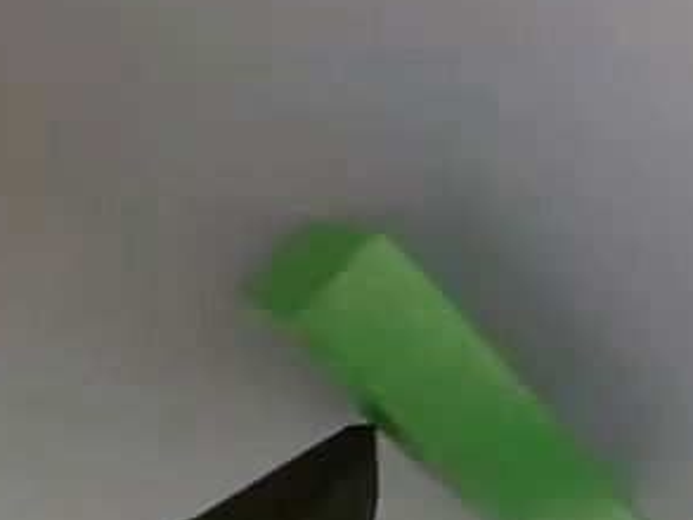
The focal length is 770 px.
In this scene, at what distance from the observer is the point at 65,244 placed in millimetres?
100

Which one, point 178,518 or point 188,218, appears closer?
point 188,218

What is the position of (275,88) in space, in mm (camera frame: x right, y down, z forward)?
(-7, -19, 90)

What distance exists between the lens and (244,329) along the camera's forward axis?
106 mm

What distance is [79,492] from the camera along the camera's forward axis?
0.121 meters

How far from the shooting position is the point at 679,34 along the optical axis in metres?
0.084

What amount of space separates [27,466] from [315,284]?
5.9 centimetres

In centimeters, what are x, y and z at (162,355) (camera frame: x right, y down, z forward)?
(-2.4, 1.3, 10.8)

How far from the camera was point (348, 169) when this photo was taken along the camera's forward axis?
0.094 m

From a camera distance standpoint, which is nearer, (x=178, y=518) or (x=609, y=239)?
(x=609, y=239)

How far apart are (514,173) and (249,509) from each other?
0.161ft

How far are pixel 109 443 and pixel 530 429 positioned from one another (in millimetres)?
61

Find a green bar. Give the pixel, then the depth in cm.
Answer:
(462,436), 9.1 cm

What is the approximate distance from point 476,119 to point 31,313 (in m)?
0.061

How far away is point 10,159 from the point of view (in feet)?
0.313

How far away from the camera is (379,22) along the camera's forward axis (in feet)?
0.280

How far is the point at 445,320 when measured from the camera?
0.088m
